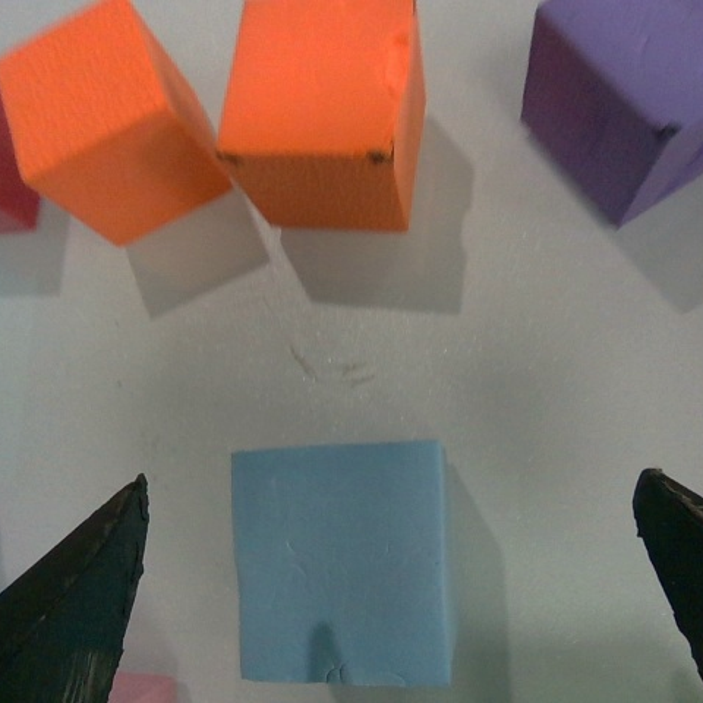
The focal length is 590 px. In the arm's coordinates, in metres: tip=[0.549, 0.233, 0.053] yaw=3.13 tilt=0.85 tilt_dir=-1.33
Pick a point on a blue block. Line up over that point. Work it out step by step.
Blue block: pixel (343, 564)
Where the gripper would land: (406, 504)
Offset right in the picture ≈ -0.017 m
Offset up in the picture ≈ -0.015 m
Picture right, in the arm's axes = (cos(yaw), sin(yaw)) = (cos(3.13), sin(3.13)) = (-1.000, 0.012)
Picture up, in the arm's axes = (-sin(yaw), cos(yaw)) = (-0.012, -1.000)
Move = offset right · picture right + offset up · picture up = -0.017 · (-1.000, 0.012) + (-0.015) · (-0.012, -1.000) = (0.017, 0.015) m
Goal = tip + move = (0.549, 0.233) + (0.017, 0.015) = (0.566, 0.248) m
Length of the move = √(0.017² + 0.015²) = 0.023 m
Lined up before moving (within 0.02 m)? 0.023 ≥ 0.02, so no
